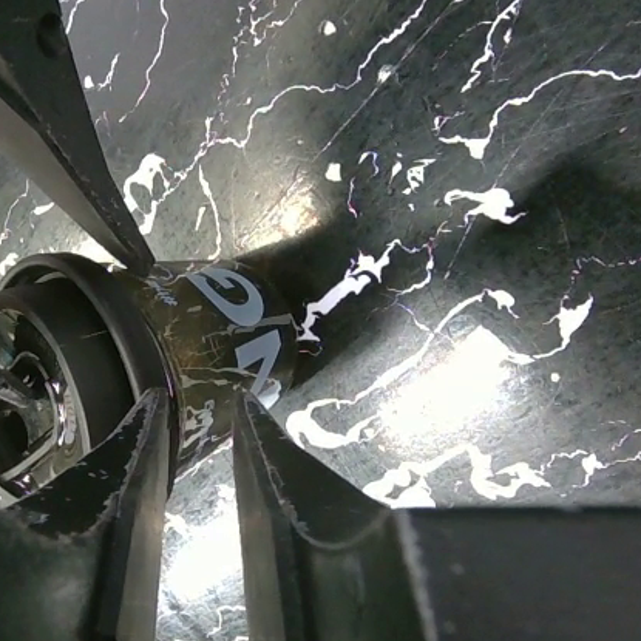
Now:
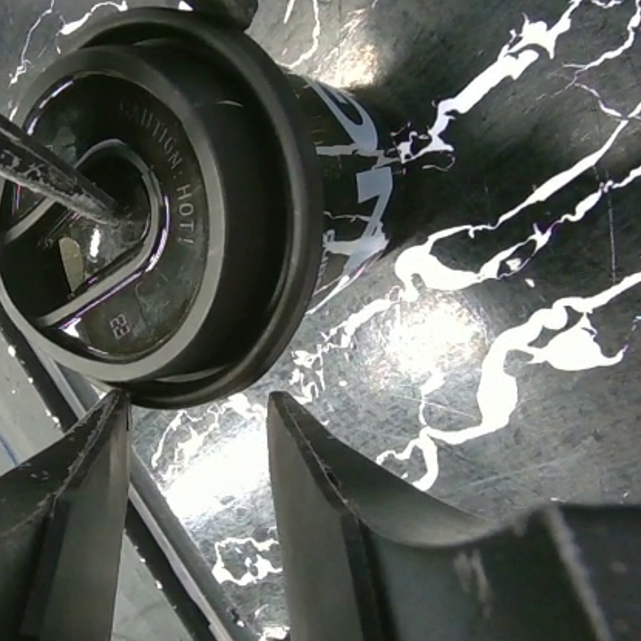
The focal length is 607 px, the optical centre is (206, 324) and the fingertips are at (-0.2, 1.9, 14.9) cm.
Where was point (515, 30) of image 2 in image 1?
[353, 259]
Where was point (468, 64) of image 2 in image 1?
[325, 279]
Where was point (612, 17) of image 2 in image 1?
[415, 260]
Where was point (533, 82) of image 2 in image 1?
[369, 298]
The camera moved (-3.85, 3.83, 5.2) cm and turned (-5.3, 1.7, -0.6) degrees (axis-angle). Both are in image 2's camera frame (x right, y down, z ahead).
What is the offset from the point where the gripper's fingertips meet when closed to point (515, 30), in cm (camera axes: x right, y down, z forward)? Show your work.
In image 1: (353, 259)
Lens distortion: small
With the camera's turn undone = (353, 259) rotated by (5.3, -1.7, 0.6) degrees = (337, 204)
Parallax in x = 337 − 515 = -178 px
Pixels from centre = 337 − 206 = 131 px
Depth = (focal length × move right − pixels from centre × move ahead) / parallax = (607 × (-3.85) − 131 × 5.2) / (-178) = (-2336.95 − 681.2) / (-178) = -3018.15 / (-178) = 17.0 cm
Right of the camera ≈ 8.8 cm
Down from the camera ≈ -8.4 cm
From the fingertips = (right, down, depth) − fingertips = (8.8, -8.4, 17.0) − (-0.2, 1.9, 14.9) = (9.0, -10.3, 2.1) cm
Between the fingers? no
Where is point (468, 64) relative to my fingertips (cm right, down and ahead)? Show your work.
In image 1: (325, 279)
Lens distortion: small
With the camera's turn undone = (325, 279) rotated by (5.3, -1.7, 0.6) degrees = (308, 224)
Parallax in x = 308 − 468 = -160 px
Pixels from centre = 308 − 206 = 102 px
Depth = (focal length × move right − pixels from centre × move ahead) / parallax = (607 × (-3.85) − 102 × 5.2) / (-160) = (-2336.95 − 530.4) / (-160) = -2867.35 / (-160) = 17.9 cm
Right of the camera ≈ 7.8 cm
Down from the camera ≈ -7.8 cm
From the fingertips = (right, down, depth) − fingertips = (7.8, -7.8, 17.9) − (-0.2, 1.9, 14.9) = (8.0, -9.7, 3.0) cm
Between the fingers? no
